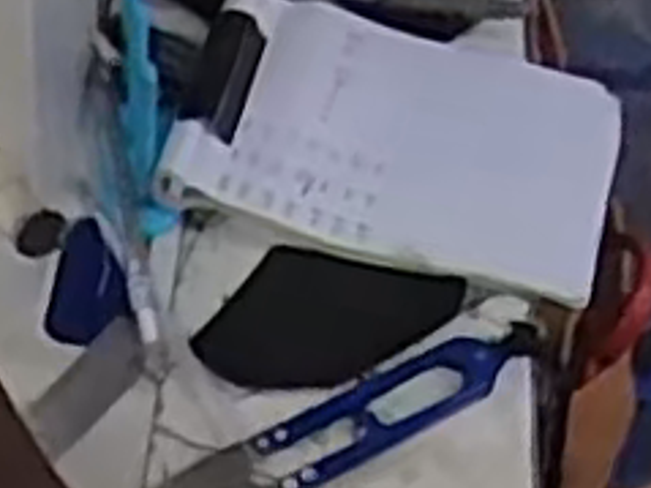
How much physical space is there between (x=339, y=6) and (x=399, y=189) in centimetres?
8.3

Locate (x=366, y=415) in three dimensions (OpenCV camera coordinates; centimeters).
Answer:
(1.2, 5.1, 46.5)

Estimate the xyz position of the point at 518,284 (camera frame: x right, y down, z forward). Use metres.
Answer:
(0.061, 0.013, 0.497)

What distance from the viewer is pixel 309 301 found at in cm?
49.9

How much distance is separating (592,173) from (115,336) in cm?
16.3

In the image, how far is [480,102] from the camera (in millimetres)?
539

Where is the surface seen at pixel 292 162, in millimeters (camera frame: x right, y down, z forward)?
(-11, -27, 517)

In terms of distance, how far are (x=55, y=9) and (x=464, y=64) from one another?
15.1 cm

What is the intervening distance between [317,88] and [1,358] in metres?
0.14

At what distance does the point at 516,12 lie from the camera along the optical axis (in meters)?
0.56

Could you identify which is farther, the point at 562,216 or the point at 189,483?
the point at 562,216

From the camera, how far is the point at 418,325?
490mm

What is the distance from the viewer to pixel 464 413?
1.530ft

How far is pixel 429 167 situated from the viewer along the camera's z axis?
20.46 inches

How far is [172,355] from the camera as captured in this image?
19.02 inches

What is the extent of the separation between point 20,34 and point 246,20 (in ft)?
0.49

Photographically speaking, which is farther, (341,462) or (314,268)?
(314,268)

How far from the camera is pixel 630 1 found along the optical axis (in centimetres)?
76.6

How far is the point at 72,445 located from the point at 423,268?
126mm

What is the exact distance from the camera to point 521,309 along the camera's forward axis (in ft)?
1.61
